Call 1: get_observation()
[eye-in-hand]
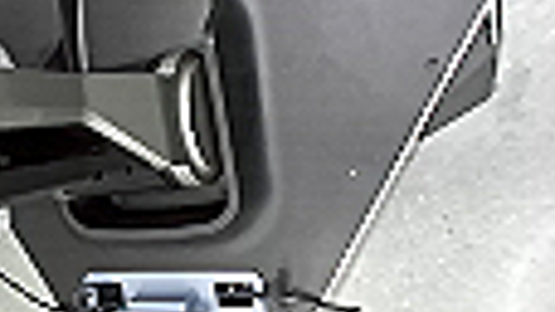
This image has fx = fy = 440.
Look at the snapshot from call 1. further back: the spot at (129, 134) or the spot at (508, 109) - the spot at (508, 109)
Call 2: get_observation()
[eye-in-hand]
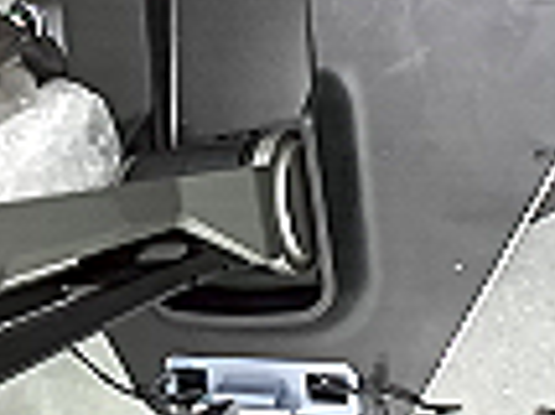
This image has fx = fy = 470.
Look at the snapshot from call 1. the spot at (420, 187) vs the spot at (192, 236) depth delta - 24.7 cm
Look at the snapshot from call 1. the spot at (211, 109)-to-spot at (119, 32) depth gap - 10.3 cm
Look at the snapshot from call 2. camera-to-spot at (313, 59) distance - 42.2 cm
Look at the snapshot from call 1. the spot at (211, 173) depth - 37.8 cm
